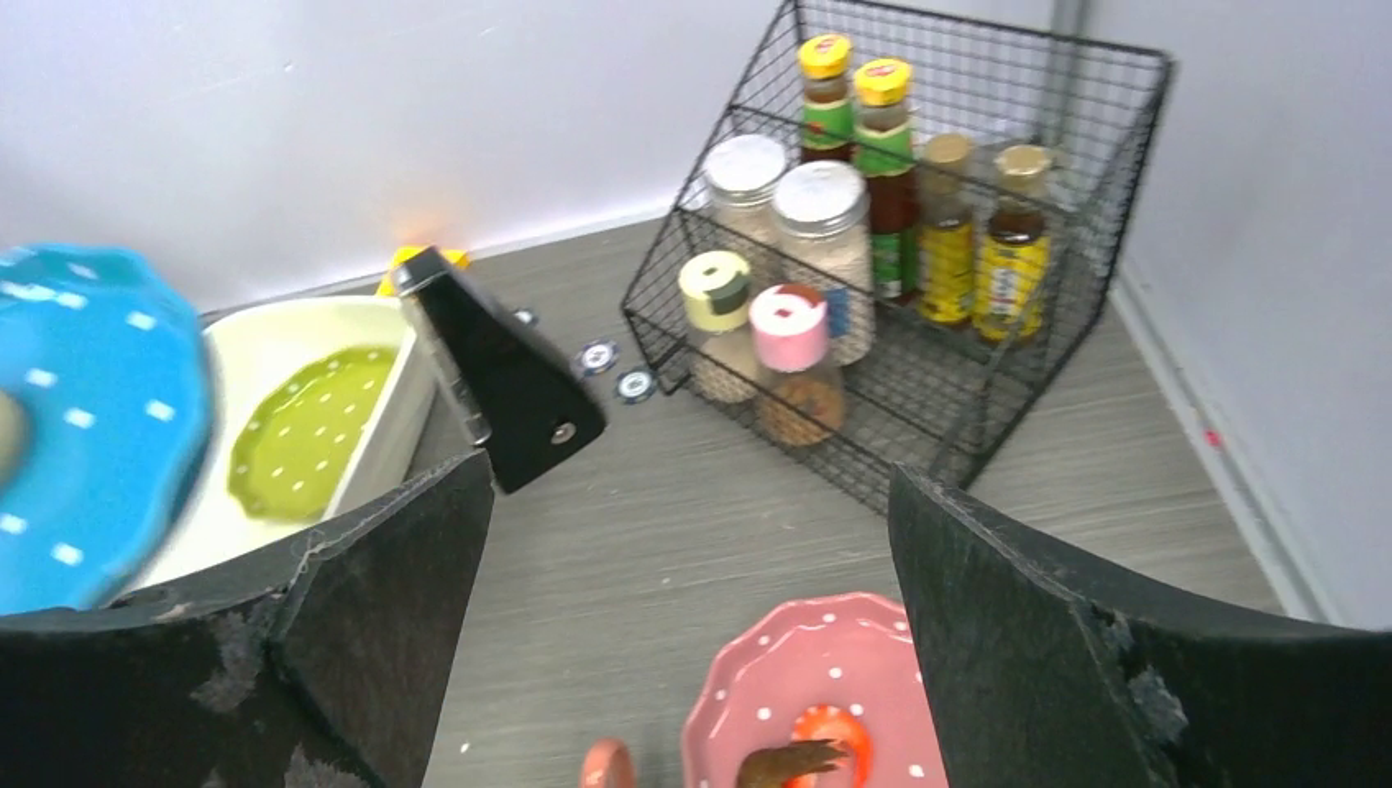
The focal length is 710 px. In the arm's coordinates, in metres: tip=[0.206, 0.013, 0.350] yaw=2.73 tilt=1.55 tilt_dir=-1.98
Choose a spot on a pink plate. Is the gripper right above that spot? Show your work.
Pink plate: at (824, 652)
Spot straight below the gripper: (844, 780)
Gap right in the image ≈ -0.003 m
Gap up in the image ≈ 0.071 m
Image right, in the arm's axes = (cos(yaw), sin(yaw)) = (cos(2.73), sin(2.73)) = (-0.916, 0.400)
Image up, in the arm's axes = (-sin(yaw), cos(yaw)) = (-0.400, -0.916)
Move = gap right × image right + gap up × image up = -0.003 × (-0.916, 0.400) + 0.071 × (-0.400, -0.916) = (-0.026, -0.066) m
Goal = tip + move = (0.206, 0.013) + (-0.026, -0.066) = (0.180, -0.053) m
Length of the move = √((-0.026)² + (-0.066)²) = 0.071 m
Lined up (within 0.02 m)? 0.071 ≥ 0.02, so no
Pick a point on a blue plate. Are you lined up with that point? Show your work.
Blue plate: at (104, 361)
Spot straight below the gripper: (844, 780)
Gap right in the image ≈ -0.276 m
Gap up in the image ≈ 0.123 m
Image right, in the arm's axes = (cos(yaw), sin(yaw)) = (cos(2.73), sin(2.73)) = (-0.916, 0.400)
Image up, in the arm's axes = (-sin(yaw), cos(yaw)) = (-0.400, -0.916)
Move = gap right × image right + gap up × image up = -0.276 × (-0.916, 0.400) + 0.123 × (-0.400, -0.916) = (0.204, -0.223) m
Goal = tip + move = (0.206, 0.013) + (0.204, -0.223) = (0.410, -0.210) m
Length of the move = √(0.204² + (-0.223)²) = 0.302 m
Lined up (within 0.02 m)? 0.302 ≥ 0.02, so no
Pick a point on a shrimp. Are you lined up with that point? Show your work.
Shrimp: at (824, 723)
Spot straight below the gripper: (844, 780)
Gap right in the image ≈ -0.006 m
Gap up in the image ≈ 0.026 m
Image right, in the arm's axes = (cos(yaw), sin(yaw)) = (cos(2.73), sin(2.73)) = (-0.916, 0.400)
Image up, in the arm's axes = (-sin(yaw), cos(yaw)) = (-0.400, -0.916)
Move = gap right × image right + gap up × image up = -0.006 × (-0.916, 0.400) + 0.026 × (-0.400, -0.916) = (-0.005, -0.026) m
Goal = tip + move = (0.206, 0.013) + (-0.005, -0.026) = (0.201, -0.013) m
Length of the move = √((-0.005)² + (-0.026)²) = 0.026 m
Lined up (within 0.02 m)? 0.026 ≥ 0.02, so no
